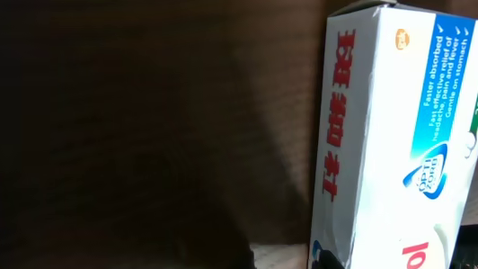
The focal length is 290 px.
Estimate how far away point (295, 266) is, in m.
0.111
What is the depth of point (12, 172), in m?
0.064
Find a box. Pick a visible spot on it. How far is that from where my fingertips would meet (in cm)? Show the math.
Where the fingertips would meet: pixel (279, 266), depth ≈ 9.5 cm
Box: pixel (412, 58), depth ≈ 7.3 cm
Forward = object depth - fingertip depth = 7.3 - 9.5 = -2.2 cm
Right of the fingertips ≈ 3.4 cm
Down from the fingertips ≈ -6.0 cm
Distance = √(forward² + right² + down²) = √((-2.2)² + 3.4² + (-6.0)²) = 7.2 cm
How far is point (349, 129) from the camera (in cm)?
8.0
